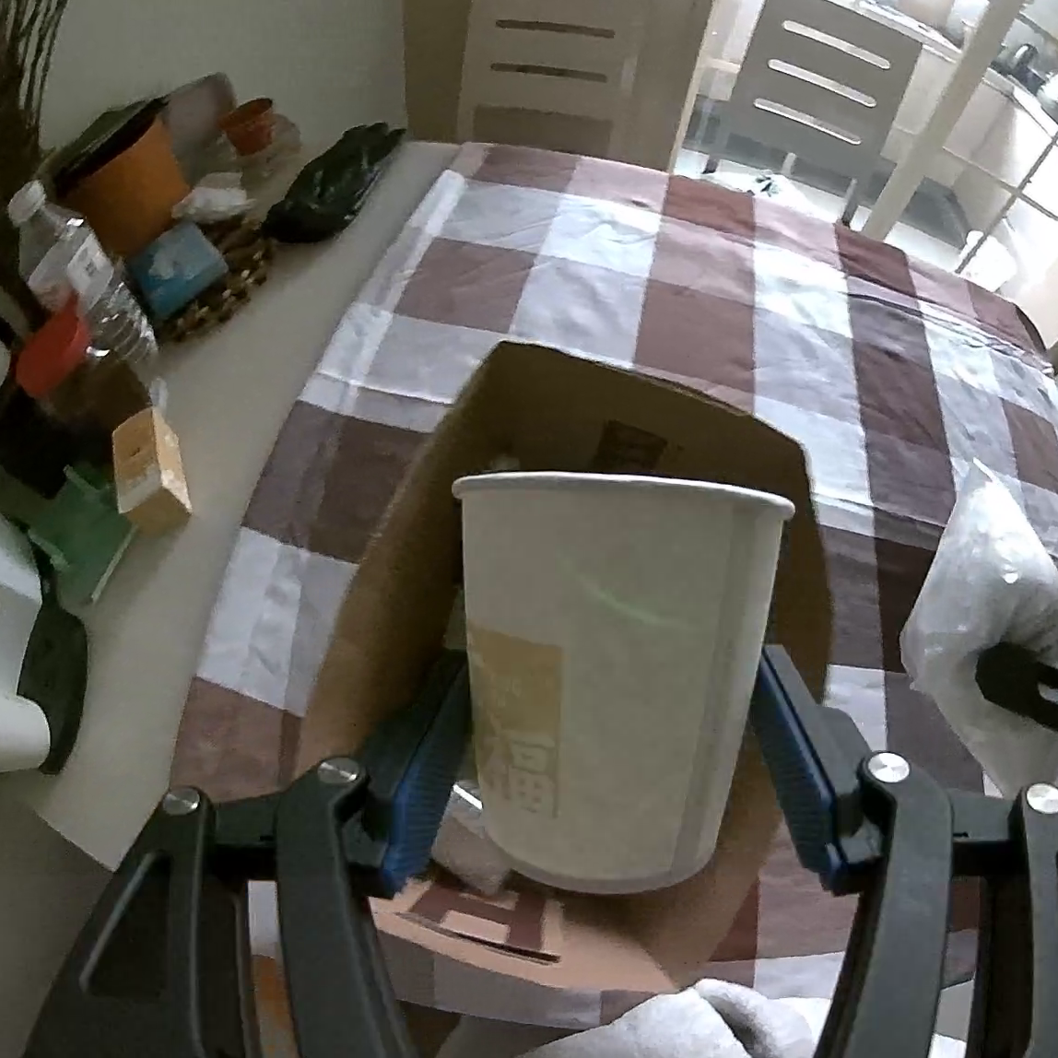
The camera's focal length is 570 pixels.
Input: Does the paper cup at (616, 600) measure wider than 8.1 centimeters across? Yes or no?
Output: No
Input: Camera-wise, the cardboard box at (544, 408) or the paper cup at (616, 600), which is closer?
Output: The paper cup
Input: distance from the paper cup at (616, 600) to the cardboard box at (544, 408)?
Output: Roughly 19.3 centimeters
